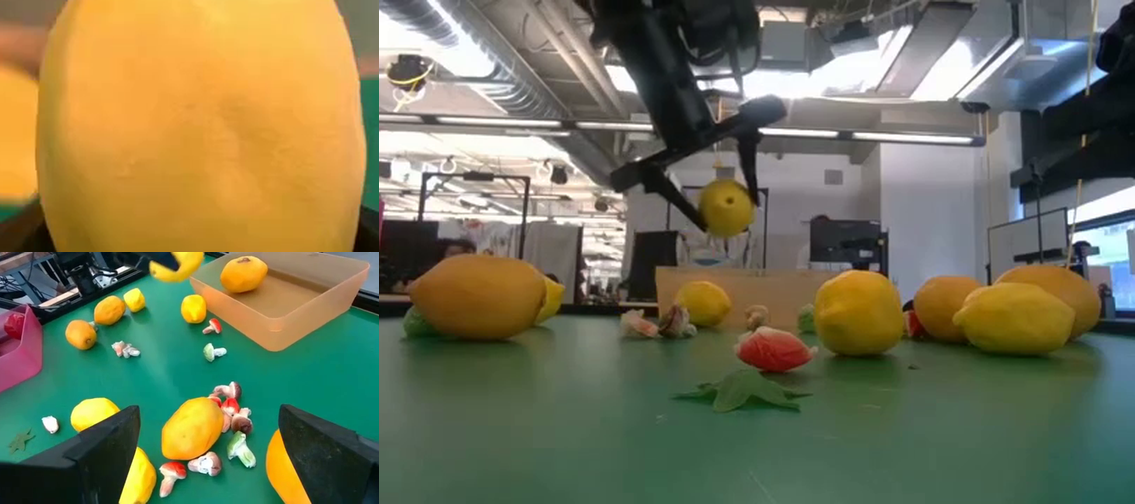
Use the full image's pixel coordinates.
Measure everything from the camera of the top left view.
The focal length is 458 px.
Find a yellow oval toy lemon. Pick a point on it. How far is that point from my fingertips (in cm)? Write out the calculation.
Where the fingertips would meet: pixel (181, 215), depth ≈ 11.0 cm
Yellow oval toy lemon: pixel (204, 145), depth ≈ 7.3 cm
Ahead = object depth - fingertip depth = 7.3 - 11.0 = -3.7 cm
Right of the fingertips ≈ 0.0 cm
Down from the fingertips ≈ -1.7 cm
Straight-line distance = √(ahead² + right² + down²) = √((-3.7)² + 0.0² + (-1.7)²) = 4.1 cm
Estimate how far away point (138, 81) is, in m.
0.073
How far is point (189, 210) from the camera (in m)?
0.074
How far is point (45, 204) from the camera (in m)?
0.085
